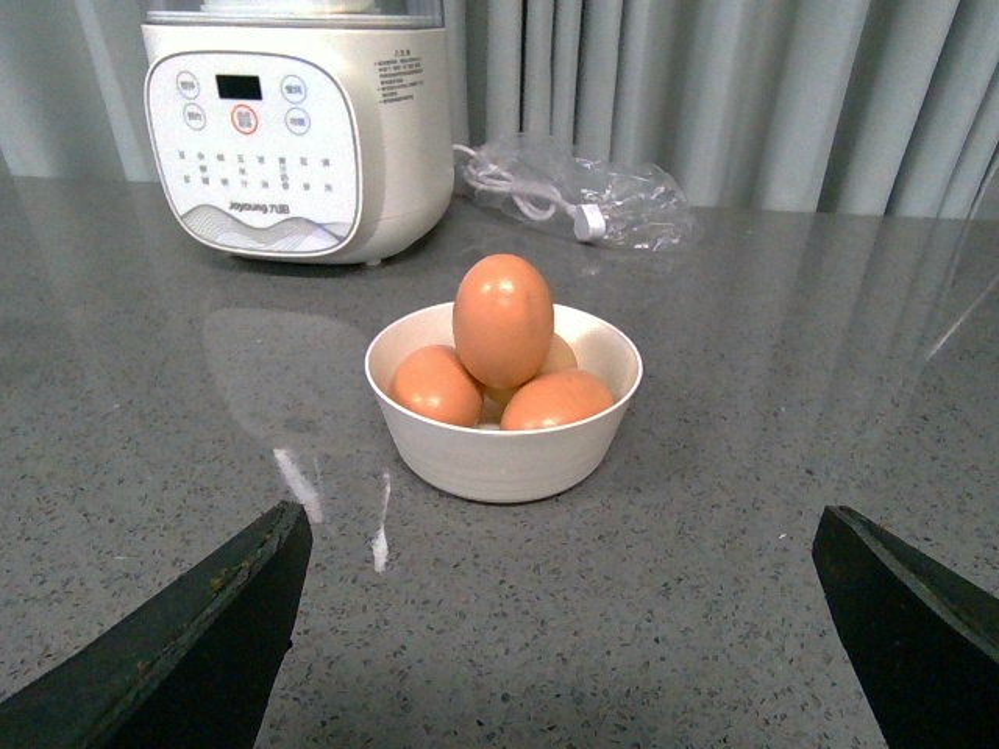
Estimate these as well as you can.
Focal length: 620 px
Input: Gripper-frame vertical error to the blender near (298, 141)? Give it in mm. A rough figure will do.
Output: up by 4 millimeters
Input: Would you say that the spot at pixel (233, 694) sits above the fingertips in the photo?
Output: no
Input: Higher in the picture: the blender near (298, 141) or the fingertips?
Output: the blender near (298, 141)
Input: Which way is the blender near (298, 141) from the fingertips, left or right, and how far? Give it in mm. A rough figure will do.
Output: left by 140 millimeters
